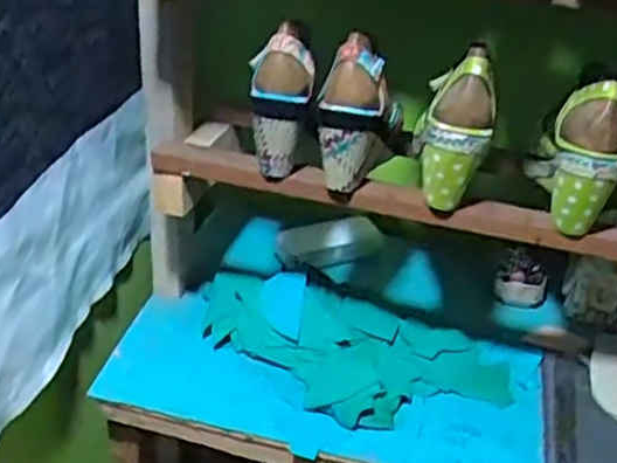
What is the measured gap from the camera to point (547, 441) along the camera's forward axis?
93.1cm

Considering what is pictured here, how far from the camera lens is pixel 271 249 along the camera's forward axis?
3.679ft

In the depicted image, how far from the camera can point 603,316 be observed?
109.1 cm

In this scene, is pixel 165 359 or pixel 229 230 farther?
pixel 229 230

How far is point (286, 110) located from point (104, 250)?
326mm

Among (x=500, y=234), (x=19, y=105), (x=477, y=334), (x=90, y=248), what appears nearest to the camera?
(x=19, y=105)

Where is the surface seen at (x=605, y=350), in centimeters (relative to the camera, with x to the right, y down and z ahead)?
(38.4, 15.3, 105.7)

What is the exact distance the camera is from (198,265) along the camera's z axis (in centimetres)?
109.4

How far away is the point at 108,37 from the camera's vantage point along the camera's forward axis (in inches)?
32.47

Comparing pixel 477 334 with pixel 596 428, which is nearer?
pixel 596 428

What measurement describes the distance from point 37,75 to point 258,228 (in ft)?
1.471

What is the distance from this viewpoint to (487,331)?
3.553 feet

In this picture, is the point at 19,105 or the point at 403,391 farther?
the point at 403,391

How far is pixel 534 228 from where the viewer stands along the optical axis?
0.827m

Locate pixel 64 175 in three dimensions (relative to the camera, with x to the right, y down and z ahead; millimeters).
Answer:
(-246, -56, 828)

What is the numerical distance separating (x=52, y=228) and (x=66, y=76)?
153 millimetres

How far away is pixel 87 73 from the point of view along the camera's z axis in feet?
2.670

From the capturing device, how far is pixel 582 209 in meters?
0.804

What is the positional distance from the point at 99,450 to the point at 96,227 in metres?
0.319

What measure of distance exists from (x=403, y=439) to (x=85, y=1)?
557 mm

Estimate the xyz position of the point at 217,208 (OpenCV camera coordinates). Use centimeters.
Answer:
(-12.1, -3.0, 109.3)

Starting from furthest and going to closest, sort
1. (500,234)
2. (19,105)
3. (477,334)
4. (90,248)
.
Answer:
(477,334)
(90,248)
(500,234)
(19,105)

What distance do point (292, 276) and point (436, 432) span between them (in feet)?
0.821
